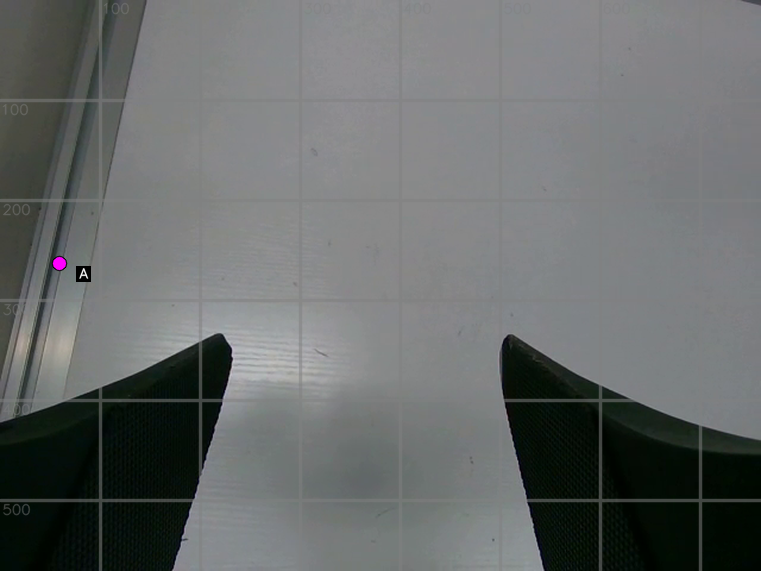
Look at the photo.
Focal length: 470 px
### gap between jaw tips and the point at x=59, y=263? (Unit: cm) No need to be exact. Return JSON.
{"answer_cm": 30}

